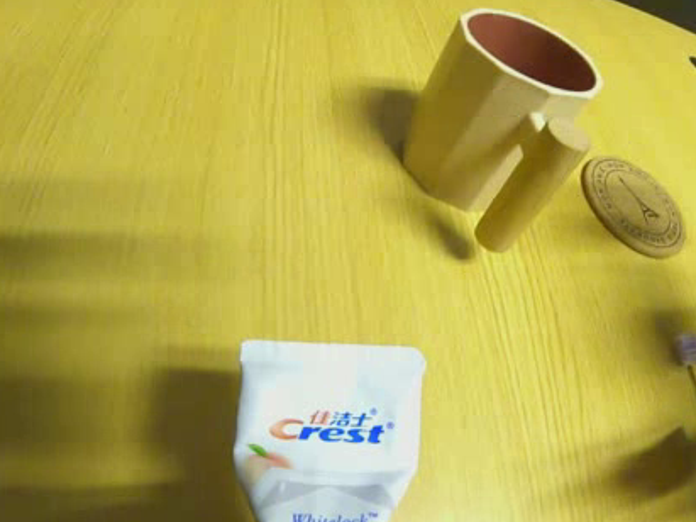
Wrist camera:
- How far from the camera would you say the spot at (x=292, y=117) is?
- 311 mm.
- camera to the spot at (x=132, y=187) distance pls
- 258 mm.
- the depth at the spot at (x=497, y=443)?
- 230 mm.
- Along the viewing direction, how far away is the spot at (x=491, y=390)?
- 244 mm.
- Has the spot at (x=4, y=163) got more than 360 mm of space between it and the camera?
- No.
- Compute the depth of the spot at (x=190, y=217) in camera coordinates.
- 257 mm.
